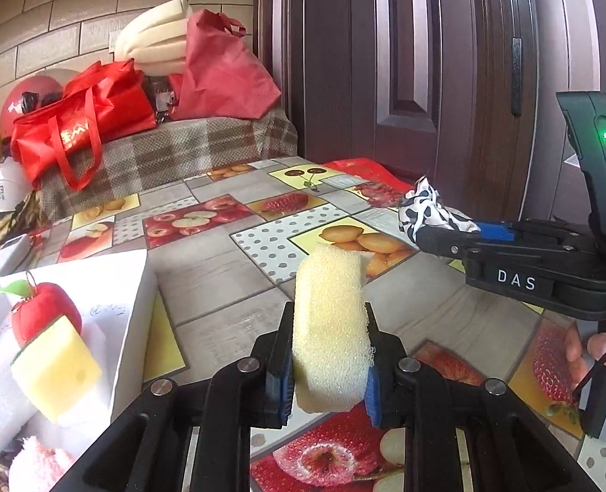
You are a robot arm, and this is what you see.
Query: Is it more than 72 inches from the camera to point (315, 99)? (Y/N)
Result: N
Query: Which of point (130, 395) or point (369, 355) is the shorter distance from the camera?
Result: point (369, 355)
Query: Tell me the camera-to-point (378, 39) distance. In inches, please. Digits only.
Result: 25.8
